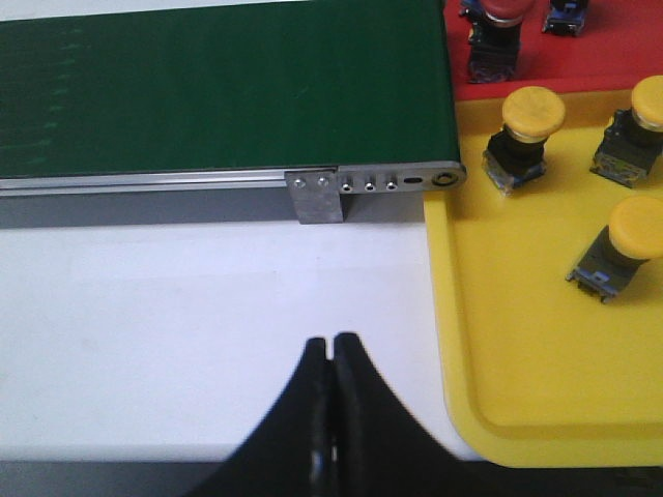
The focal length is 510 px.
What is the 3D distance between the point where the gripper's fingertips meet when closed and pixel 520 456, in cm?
20.1

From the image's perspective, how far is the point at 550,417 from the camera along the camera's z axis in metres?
0.305

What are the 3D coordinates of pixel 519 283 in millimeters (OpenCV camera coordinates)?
(125, 31, 345)

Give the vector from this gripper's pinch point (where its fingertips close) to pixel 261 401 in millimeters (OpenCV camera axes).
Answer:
(-48, 74, 212)

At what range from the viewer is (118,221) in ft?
1.325

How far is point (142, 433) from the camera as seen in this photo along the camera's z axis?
1.072ft

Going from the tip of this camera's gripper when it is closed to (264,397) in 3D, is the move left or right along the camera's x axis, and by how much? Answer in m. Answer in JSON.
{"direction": "left", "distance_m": 0.047}

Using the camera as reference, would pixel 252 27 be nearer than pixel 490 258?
No

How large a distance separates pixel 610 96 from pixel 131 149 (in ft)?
1.124

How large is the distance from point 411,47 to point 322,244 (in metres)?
0.154

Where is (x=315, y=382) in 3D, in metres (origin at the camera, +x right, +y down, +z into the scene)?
(-0.004, 0.026, 0.090)

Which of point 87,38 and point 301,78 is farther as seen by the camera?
point 87,38

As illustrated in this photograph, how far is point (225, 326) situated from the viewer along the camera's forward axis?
1.166 ft

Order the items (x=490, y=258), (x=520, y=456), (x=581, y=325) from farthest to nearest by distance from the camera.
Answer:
(x=490, y=258) > (x=581, y=325) > (x=520, y=456)

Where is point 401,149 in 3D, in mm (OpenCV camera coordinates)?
(42, -56, 320)

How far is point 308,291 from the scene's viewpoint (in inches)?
14.23

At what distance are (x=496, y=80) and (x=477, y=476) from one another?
397 millimetres

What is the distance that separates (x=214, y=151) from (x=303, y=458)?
0.289 meters

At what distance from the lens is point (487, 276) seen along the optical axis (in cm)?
34.9

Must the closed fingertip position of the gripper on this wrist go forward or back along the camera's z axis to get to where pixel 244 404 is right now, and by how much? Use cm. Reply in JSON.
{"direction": "forward", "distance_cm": 21.2}

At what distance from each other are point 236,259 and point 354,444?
315 millimetres

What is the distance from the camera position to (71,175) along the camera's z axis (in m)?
0.337

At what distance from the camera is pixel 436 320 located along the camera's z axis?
314mm

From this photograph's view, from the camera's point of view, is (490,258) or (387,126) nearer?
(387,126)

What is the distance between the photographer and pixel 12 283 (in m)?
0.387

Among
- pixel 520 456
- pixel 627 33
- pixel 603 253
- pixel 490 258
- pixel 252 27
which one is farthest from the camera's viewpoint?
pixel 627 33

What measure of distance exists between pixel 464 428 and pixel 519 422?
0.047 meters
